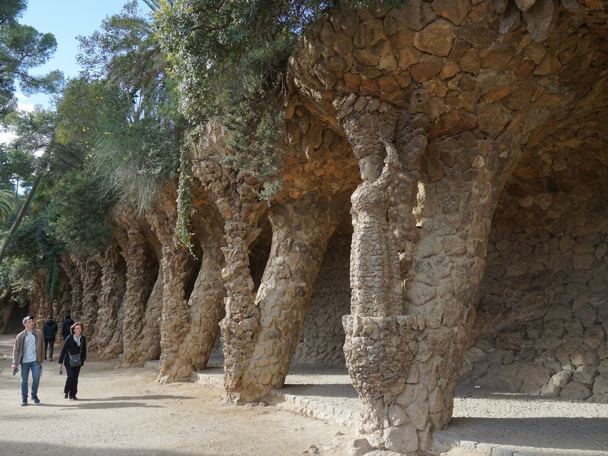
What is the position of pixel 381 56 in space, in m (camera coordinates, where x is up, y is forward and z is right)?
(1.72, 4.75, 0.77)

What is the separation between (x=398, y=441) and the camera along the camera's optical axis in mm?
4412

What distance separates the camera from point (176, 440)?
536 cm

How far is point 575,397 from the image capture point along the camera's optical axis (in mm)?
5904

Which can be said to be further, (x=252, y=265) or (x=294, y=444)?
(x=252, y=265)

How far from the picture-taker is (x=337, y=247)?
10.5 meters

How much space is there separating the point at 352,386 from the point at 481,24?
5.45 meters

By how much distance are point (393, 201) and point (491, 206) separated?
106cm

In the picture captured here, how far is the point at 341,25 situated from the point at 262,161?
2.71 meters

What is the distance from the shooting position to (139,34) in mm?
9960

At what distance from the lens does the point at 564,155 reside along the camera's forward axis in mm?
6541

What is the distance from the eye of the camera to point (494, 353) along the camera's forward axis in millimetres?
7050

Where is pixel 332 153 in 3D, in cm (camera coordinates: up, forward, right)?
(110, 700, 42)

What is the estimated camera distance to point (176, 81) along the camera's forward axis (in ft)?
27.6

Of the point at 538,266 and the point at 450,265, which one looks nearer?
the point at 450,265

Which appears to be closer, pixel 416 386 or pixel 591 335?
pixel 416 386

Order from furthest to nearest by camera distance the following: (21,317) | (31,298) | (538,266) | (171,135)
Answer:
1. (21,317)
2. (31,298)
3. (171,135)
4. (538,266)

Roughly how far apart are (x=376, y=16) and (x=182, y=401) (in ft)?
20.7

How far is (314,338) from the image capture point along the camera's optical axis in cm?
1055

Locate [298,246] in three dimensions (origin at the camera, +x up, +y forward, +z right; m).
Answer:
(-0.29, 7.62, -0.10)

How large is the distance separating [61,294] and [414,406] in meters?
17.9

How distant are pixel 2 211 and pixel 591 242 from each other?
29715mm

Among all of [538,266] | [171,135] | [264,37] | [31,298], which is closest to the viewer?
[264,37]
